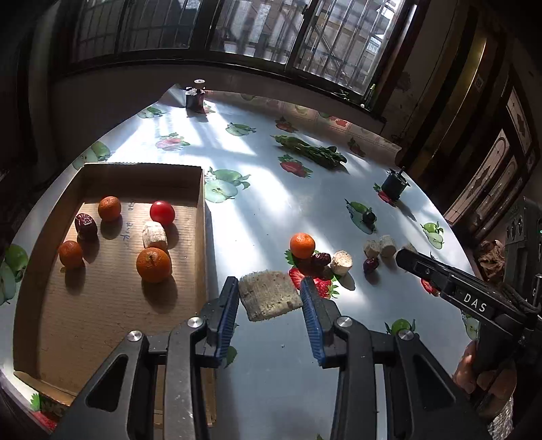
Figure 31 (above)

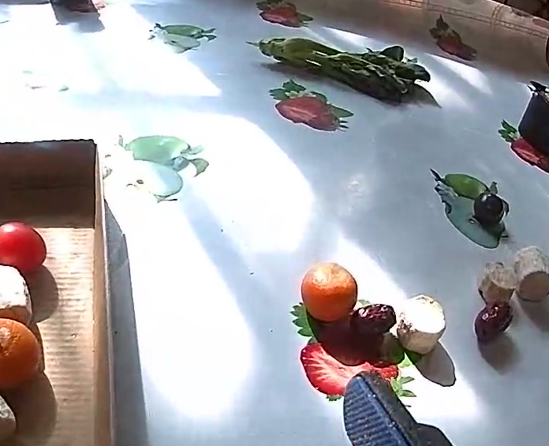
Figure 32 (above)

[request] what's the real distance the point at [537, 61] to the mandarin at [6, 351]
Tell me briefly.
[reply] 837 mm
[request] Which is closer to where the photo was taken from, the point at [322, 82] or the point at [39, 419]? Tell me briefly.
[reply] The point at [39, 419] is closer to the camera.
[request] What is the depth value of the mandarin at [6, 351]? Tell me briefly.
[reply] Its depth is about 187 mm.
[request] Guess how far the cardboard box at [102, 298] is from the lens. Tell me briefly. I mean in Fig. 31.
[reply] 148 mm.
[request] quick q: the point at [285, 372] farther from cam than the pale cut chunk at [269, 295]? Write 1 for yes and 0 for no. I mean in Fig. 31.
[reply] 1
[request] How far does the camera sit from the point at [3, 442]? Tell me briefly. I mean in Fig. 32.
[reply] Roughly 178 mm.
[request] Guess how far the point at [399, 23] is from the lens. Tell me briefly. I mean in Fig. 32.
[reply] The point at [399, 23] sits about 669 mm away.
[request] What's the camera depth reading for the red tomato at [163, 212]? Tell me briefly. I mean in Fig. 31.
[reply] Approximately 217 mm.
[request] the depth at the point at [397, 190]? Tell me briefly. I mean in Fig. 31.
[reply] Estimated at 470 mm.
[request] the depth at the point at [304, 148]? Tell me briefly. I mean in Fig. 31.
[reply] 479 mm or so.
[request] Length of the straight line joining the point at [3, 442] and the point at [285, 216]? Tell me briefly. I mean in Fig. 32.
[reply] About 225 mm.
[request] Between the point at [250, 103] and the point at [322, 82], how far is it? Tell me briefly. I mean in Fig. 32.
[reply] My estimate is 101 mm.
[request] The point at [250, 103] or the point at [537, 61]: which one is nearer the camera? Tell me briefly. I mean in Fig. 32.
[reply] Going with the point at [250, 103].
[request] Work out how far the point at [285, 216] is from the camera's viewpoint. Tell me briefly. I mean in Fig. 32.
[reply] The point at [285, 216] sits about 332 mm away.
